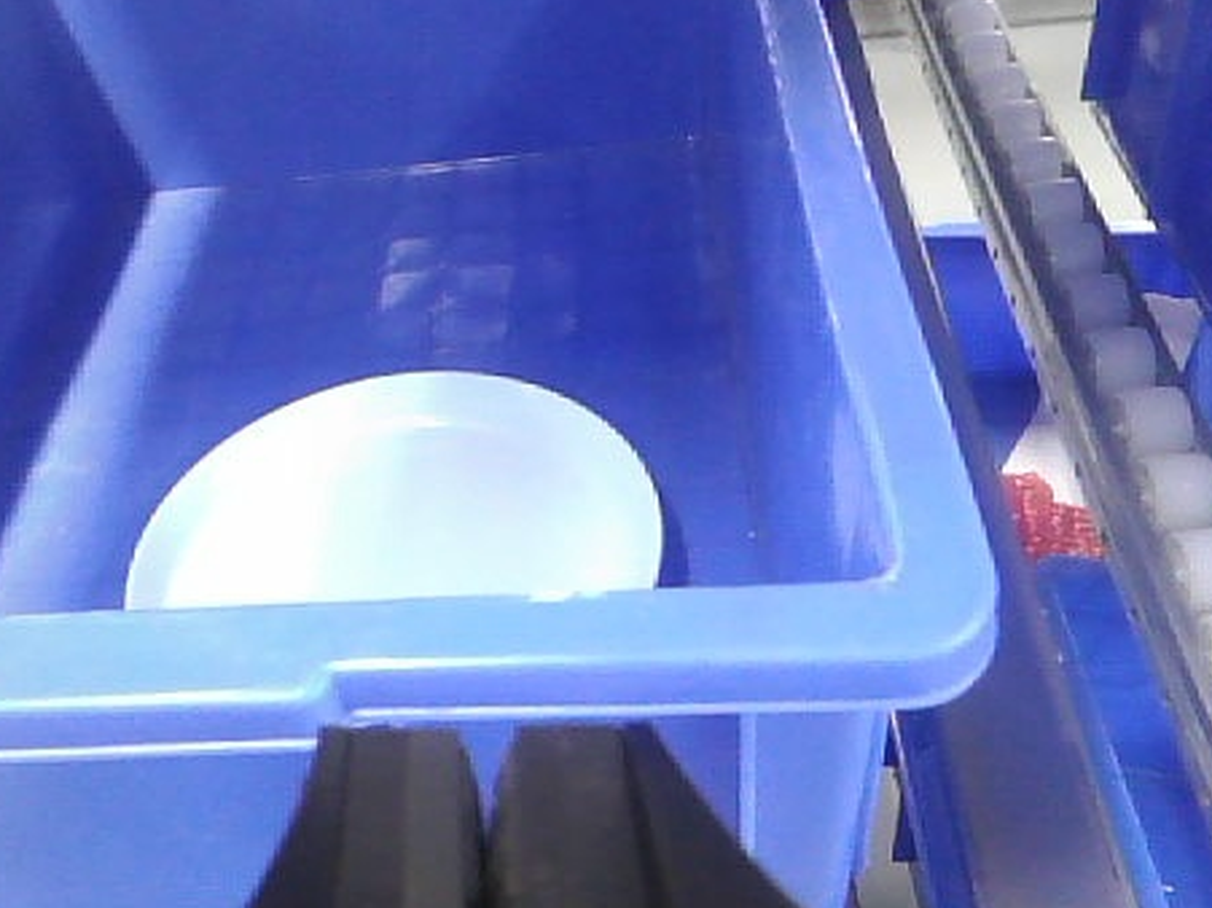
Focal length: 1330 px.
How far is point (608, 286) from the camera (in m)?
0.59
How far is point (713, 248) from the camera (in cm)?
59.6
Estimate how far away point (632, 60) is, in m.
0.64
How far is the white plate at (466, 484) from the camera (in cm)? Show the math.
True size ≈ 17.5 cm
Opposite edges: (170, 493), (651, 480)
Apparent size = √((651 - 170)² + (493 - 480)²) = 481 px
Distance from the camera = focal length · true size / apparent size = 1330 · 17.5 / 481 = 48.4 cm
